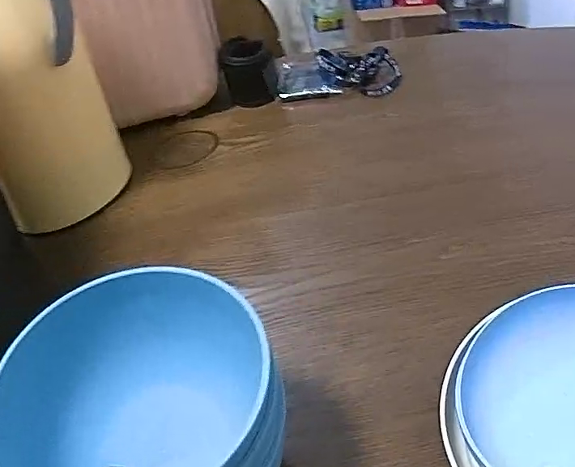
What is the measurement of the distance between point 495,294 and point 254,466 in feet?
0.801

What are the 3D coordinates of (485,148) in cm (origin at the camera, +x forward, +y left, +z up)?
(56.1, -19.0, 8.7)

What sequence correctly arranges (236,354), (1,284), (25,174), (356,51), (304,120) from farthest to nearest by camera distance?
(356,51), (304,120), (25,174), (1,284), (236,354)

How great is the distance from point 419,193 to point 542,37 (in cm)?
41.6

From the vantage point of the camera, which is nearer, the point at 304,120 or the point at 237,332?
the point at 237,332

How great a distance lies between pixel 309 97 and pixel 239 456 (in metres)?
0.524

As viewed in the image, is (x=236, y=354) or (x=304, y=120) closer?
(x=236, y=354)

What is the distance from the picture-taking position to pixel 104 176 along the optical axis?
579 mm

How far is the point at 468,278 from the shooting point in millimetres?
432

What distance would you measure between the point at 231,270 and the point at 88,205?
7.29 inches

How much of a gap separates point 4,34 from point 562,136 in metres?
0.531

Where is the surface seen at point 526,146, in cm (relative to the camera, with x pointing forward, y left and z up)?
(55.5, -23.1, 9.2)

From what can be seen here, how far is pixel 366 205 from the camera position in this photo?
0.519 metres

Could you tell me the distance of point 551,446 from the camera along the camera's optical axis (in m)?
0.295

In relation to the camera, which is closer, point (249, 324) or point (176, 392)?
point (249, 324)

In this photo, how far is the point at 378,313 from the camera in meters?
0.420

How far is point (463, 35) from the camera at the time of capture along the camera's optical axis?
0.785m

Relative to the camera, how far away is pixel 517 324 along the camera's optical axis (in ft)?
1.116

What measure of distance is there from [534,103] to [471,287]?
0.995 feet

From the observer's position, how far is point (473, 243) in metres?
0.460

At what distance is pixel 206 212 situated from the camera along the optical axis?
0.547 m

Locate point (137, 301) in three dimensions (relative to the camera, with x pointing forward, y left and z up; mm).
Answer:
(337, 87, -37)

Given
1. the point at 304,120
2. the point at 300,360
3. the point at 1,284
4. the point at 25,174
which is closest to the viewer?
the point at 300,360
